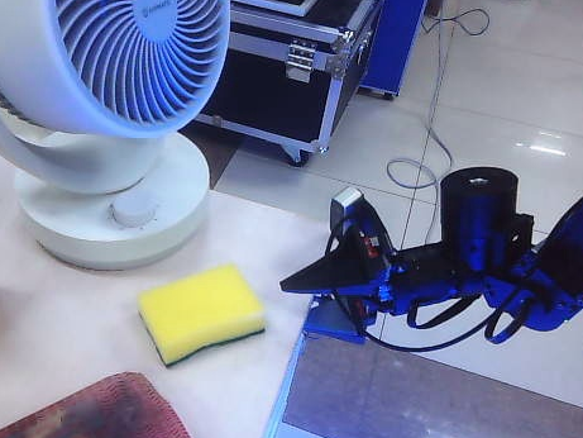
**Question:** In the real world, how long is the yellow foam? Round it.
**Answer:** Approx. 10 centimeters.

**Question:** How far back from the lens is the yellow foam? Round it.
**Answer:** Approx. 52 centimeters.

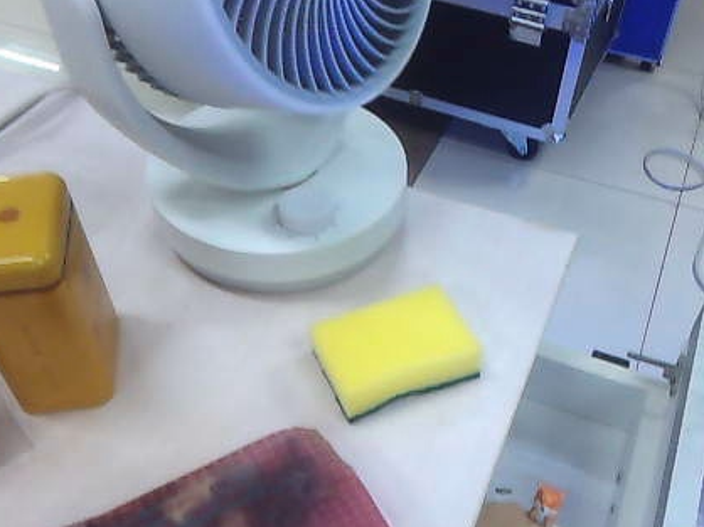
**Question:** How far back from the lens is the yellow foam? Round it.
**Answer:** Approx. 52 centimeters.

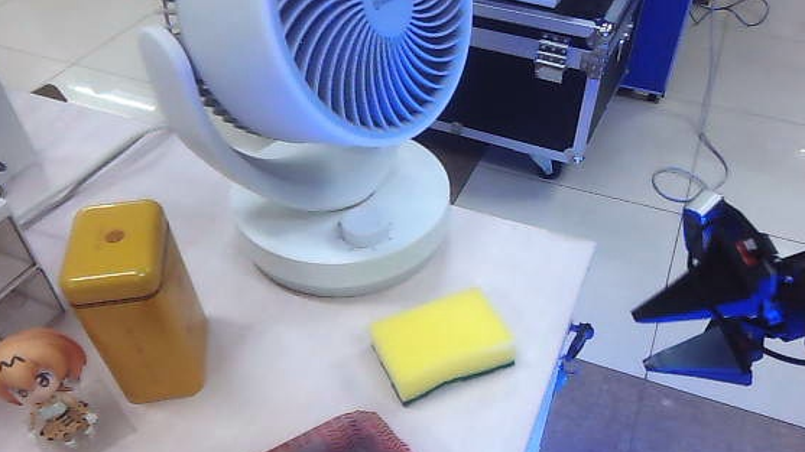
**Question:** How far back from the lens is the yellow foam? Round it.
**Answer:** Approx. 52 centimeters.

